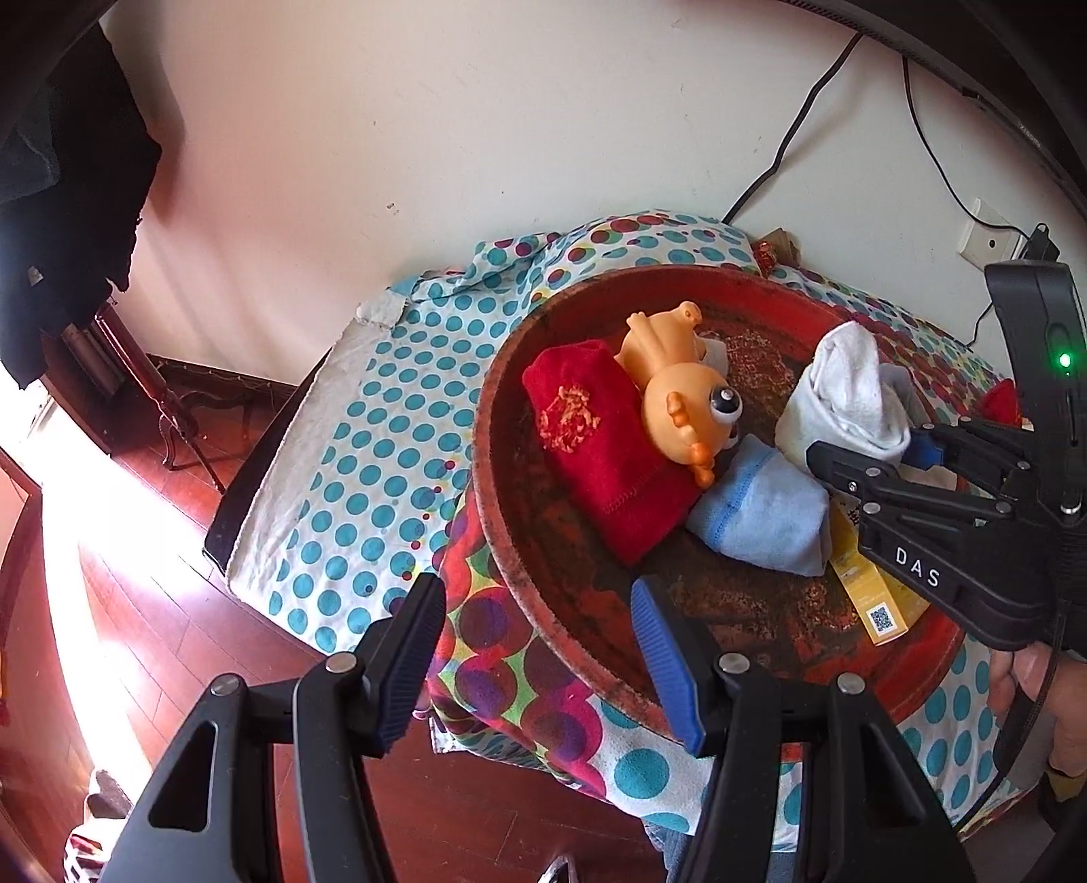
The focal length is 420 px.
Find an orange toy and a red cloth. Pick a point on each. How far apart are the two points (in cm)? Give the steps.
Orange toy: at (692, 409), depth ≈ 16.0 cm
Red cloth: at (632, 492), depth ≈ 17.6 cm
Offset across the image ≈ 4.1 cm
Depth offset = 17.6 − 16.0 = 1.6 cm
Total distance = √(offset across the image² + depth offset²) = √(4.1² + 1.6²) = 4.4 cm
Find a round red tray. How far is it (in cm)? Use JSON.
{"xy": [802, 627], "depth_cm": 16.9}
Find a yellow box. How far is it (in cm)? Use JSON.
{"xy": [869, 589], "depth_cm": 15.7}
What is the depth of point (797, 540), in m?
0.149
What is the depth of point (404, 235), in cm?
52.0
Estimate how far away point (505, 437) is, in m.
0.212
